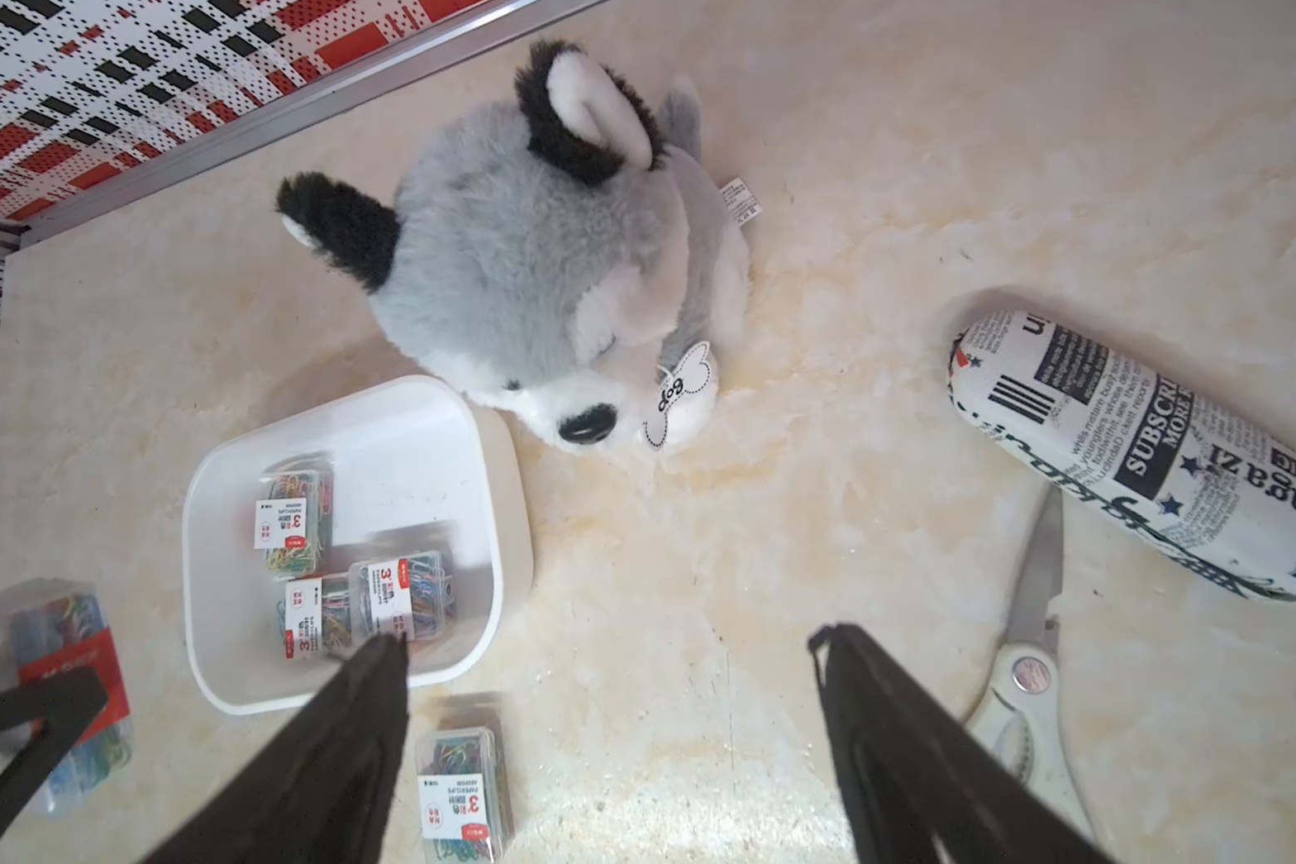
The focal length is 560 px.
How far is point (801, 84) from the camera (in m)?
0.354
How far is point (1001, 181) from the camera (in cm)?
30.8
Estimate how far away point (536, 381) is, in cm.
18.2
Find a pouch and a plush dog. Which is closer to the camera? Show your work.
Pouch: pixel (1159, 455), depth ≈ 23.9 cm
Plush dog: pixel (556, 276), depth ≈ 16.0 cm
Compare the depths: 16.0 < 23.9
Answer: plush dog
